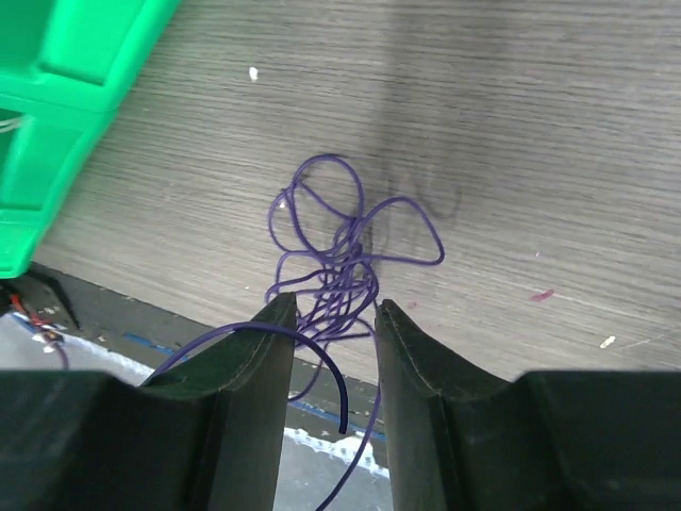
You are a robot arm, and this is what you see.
Length of the straight line joining the spot at pixel x=338, y=155 and the spot at pixel x=554, y=256?
A: 9.5 cm
B: 33.1 cm
C: 17.7 cm
Answer: A
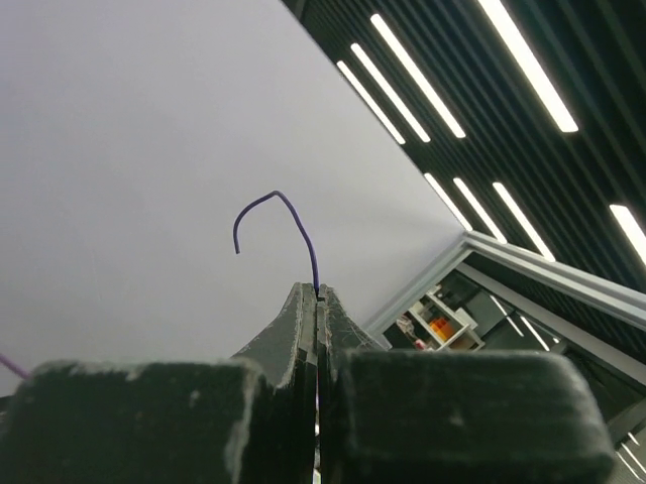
Length of the straight line joining the spot at pixel x=401, y=406 and the spot at pixel x=325, y=186?
A: 70.4 cm
B: 124.3 cm
Answer: A
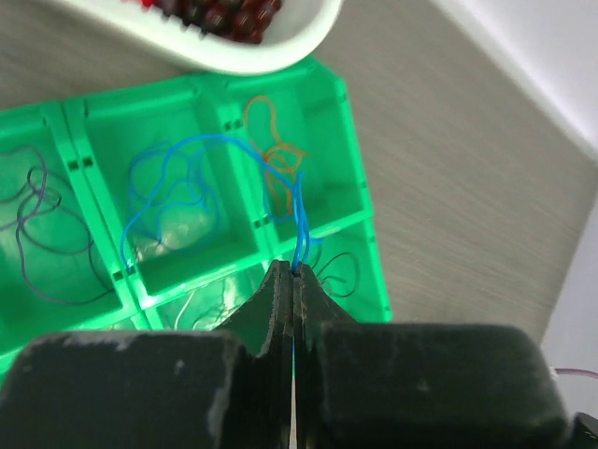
Length of the straight line joining the spot at pixel x=357, y=67 and the spot at pixel x=554, y=185?
A: 48.2 cm
B: 97.6 cm
Answer: A
